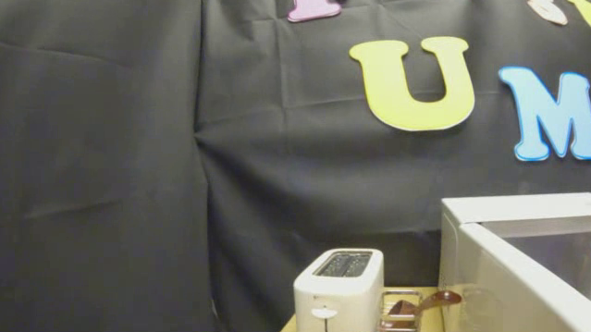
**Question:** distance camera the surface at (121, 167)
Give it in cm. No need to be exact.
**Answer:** 63cm

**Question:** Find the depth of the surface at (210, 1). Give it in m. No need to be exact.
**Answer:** 1.06m

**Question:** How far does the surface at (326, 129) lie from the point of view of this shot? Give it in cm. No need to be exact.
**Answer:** 81cm

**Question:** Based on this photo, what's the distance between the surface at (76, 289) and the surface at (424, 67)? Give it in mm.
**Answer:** 1087mm

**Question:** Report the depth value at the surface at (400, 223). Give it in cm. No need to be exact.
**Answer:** 73cm

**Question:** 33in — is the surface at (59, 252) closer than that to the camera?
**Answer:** Yep

